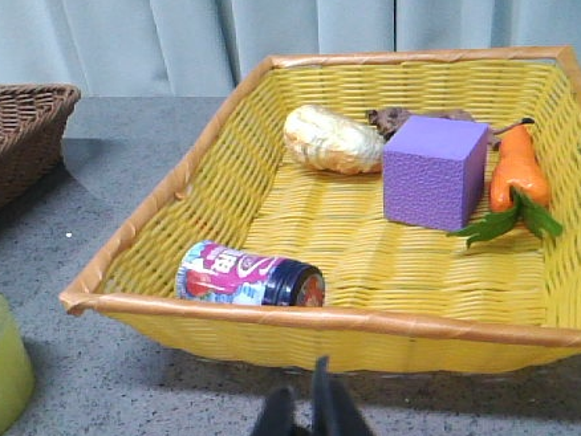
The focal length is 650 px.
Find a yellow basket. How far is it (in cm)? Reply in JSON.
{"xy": [417, 301], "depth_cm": 40.9}
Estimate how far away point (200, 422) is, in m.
0.349
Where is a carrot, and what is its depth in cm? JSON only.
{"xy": [517, 171], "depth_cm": 45.6}
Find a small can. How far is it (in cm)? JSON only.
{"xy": [216, 272], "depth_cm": 37.1}
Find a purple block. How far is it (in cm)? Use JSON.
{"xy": [435, 158], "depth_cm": 44.3}
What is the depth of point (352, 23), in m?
0.725
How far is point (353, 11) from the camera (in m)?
0.716
